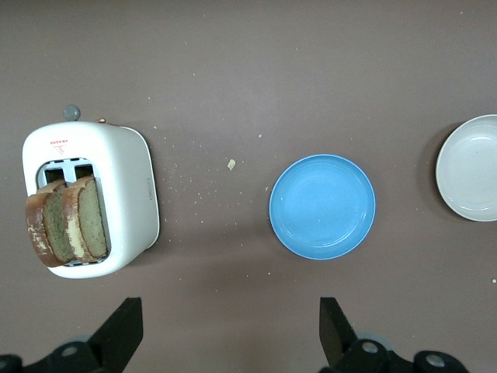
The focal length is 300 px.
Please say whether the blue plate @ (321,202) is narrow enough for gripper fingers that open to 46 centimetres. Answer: yes
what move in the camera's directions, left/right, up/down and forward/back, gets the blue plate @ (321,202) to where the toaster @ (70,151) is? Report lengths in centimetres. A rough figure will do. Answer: 38 centimetres left, 8 centimetres up, 17 centimetres back
